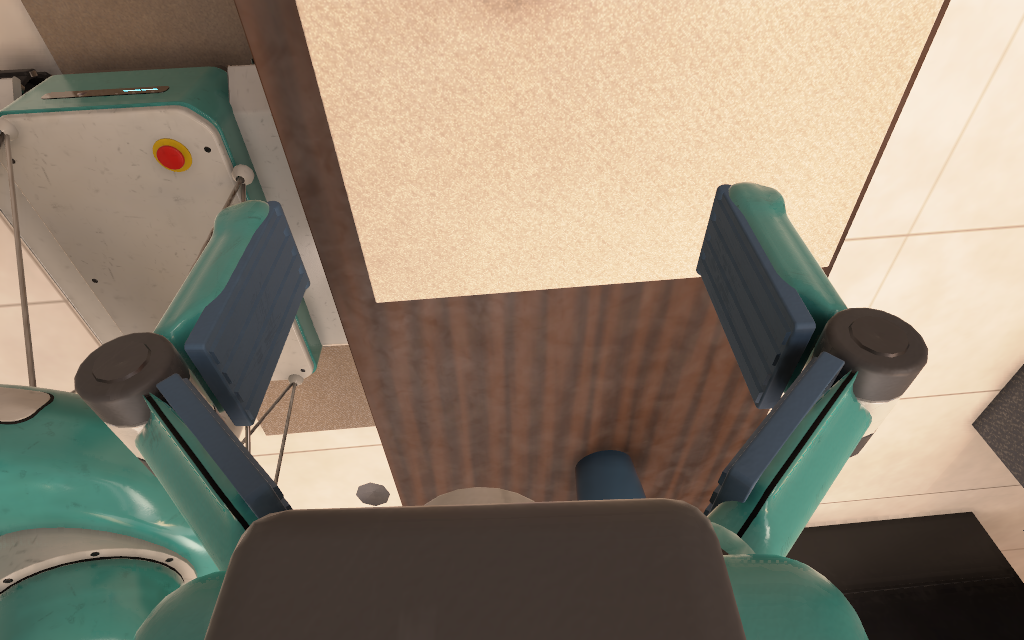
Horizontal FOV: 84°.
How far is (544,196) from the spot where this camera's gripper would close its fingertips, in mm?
396

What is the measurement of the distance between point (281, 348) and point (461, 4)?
14.36 inches

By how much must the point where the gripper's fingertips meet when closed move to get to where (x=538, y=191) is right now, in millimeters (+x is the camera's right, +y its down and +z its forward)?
(27, -96, 380)

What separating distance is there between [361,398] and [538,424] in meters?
0.71

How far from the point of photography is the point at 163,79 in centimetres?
78.0

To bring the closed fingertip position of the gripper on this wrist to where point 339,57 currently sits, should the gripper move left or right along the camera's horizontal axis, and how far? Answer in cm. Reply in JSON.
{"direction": "left", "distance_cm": 12.6}

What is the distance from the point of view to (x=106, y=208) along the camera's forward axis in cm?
80.5

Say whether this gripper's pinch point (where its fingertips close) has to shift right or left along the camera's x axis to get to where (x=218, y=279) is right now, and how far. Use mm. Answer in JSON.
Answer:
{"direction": "left", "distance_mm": 52}

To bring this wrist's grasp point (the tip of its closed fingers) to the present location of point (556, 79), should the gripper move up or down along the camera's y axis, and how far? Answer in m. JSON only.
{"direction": "up", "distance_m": 0.169}

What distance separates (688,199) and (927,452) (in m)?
1.90

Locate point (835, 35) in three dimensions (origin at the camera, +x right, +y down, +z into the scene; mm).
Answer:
(251, -221, 442)

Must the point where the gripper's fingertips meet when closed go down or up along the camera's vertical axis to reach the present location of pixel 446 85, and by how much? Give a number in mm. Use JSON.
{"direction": "up", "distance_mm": 163}

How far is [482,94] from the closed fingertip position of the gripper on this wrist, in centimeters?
35.4

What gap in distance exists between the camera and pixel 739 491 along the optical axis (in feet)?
0.25

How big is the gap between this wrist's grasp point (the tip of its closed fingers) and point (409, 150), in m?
0.37

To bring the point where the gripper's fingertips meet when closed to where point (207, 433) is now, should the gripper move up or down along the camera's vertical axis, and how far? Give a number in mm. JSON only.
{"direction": "down", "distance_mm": 37}

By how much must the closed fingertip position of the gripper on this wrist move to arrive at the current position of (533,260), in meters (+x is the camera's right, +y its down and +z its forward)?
(0.024, -0.039, 0.433)

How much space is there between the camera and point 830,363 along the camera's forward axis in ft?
0.29

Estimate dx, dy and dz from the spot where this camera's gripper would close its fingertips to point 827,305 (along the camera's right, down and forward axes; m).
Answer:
(0.057, 0.018, -0.037)

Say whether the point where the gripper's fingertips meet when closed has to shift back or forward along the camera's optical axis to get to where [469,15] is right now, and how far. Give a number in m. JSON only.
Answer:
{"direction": "forward", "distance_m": 0.277}
